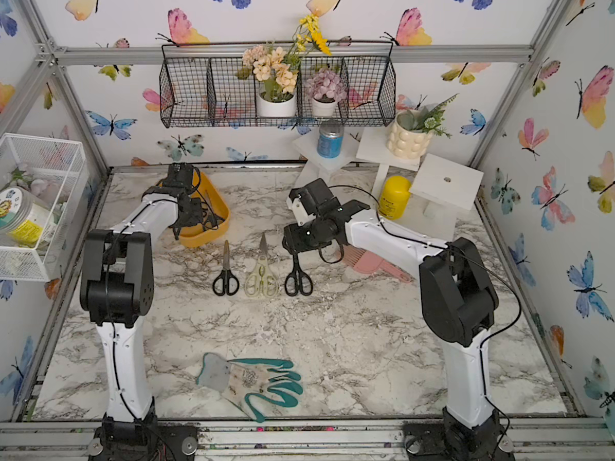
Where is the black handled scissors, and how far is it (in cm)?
(227, 281), 98.3 cm
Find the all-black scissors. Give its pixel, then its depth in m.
(296, 282), 0.983 m
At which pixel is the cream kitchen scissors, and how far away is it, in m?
(262, 279), 0.983 m
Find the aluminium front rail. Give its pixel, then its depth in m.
(10, 446), 0.765 m
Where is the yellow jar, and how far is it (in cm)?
(394, 202), 103.7 cm
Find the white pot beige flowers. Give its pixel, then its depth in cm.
(277, 70), 82.1 cm
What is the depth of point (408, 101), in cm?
110.8
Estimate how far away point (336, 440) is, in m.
0.77
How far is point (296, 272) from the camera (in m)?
1.00
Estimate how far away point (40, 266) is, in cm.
64.4
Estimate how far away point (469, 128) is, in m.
1.17
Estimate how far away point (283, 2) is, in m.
0.90
